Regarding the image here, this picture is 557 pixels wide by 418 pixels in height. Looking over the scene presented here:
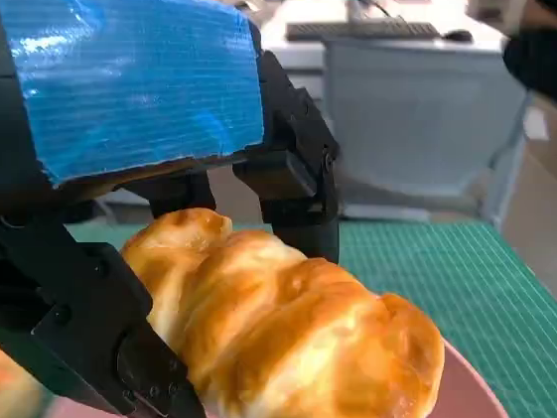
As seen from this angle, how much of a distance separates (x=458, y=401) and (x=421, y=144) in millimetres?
843

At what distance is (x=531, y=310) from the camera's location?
347 mm

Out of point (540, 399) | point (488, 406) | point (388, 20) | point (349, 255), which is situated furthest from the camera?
point (388, 20)

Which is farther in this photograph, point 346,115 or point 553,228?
point 553,228

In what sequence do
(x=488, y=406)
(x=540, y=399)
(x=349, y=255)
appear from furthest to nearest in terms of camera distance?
(x=349, y=255) > (x=540, y=399) > (x=488, y=406)

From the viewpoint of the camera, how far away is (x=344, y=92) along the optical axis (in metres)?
0.906

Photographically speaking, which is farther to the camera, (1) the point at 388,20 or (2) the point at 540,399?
(1) the point at 388,20

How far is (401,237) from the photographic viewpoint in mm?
437

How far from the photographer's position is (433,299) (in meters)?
0.357

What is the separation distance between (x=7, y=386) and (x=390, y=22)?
1.263 m

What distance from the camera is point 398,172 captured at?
1017 millimetres

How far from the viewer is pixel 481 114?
882mm

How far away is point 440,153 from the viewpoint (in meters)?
0.960

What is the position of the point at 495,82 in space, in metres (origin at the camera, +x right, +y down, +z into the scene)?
(0.454, -0.263, 0.830)

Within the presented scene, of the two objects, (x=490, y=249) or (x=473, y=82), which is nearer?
(x=490, y=249)

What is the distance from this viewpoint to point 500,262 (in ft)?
1.320

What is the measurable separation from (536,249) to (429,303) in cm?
147.2

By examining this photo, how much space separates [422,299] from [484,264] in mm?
93

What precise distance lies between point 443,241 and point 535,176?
1.983 meters

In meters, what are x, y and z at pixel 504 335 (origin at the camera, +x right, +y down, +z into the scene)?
(0.187, 0.104, 0.324)

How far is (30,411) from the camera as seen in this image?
0.793 feet

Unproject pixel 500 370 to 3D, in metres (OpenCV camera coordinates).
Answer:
(0.167, 0.122, 0.294)

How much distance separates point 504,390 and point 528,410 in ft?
0.056
